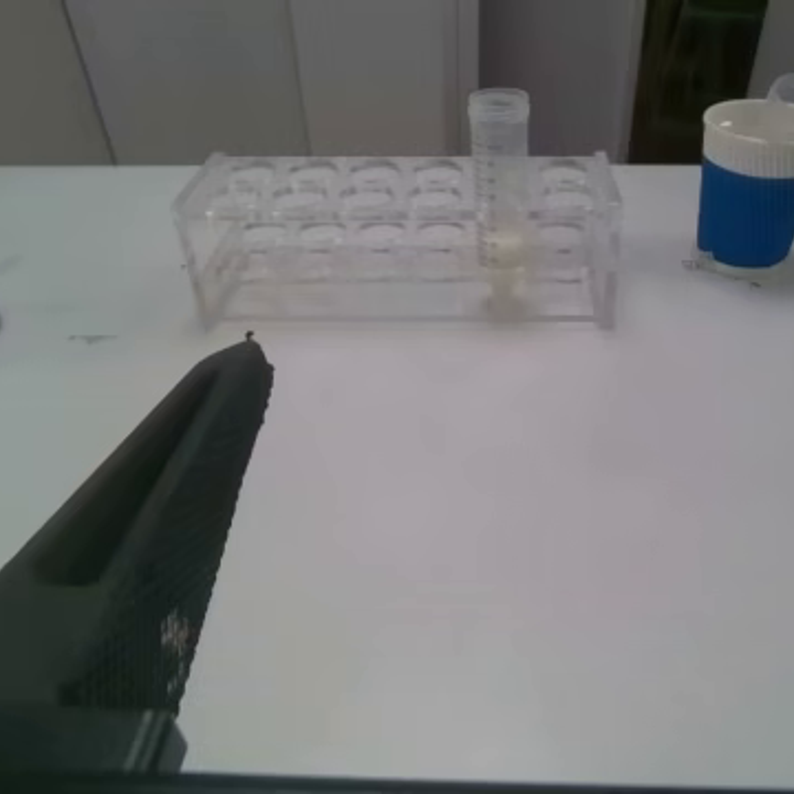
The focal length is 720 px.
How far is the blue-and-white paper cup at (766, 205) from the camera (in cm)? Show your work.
Real size ≈ 10.1 cm
Edges: (763, 269), (773, 102)
Apparent size = √((773 − 763)² + (269 − 102)²) = 167 px
Distance from the camera = focal length × real size ÷ apparent size = 720 × 10.1 ÷ 167 = 43.5 cm
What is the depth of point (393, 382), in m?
0.37
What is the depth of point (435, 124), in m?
1.10
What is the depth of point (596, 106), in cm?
119.8
